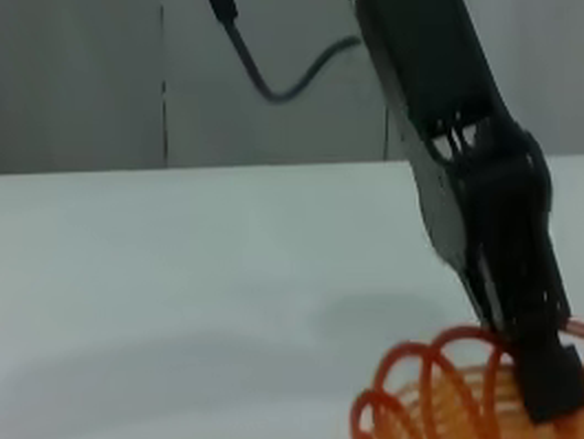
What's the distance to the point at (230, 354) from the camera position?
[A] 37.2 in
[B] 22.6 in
B
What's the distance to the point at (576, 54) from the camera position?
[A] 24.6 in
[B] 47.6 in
B
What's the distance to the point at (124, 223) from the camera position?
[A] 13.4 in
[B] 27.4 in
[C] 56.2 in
B
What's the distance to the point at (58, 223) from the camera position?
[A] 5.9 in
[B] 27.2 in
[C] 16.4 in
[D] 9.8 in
B
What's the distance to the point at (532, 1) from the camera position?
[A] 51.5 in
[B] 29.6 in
A
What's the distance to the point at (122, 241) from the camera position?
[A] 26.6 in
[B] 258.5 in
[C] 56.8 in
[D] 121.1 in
A
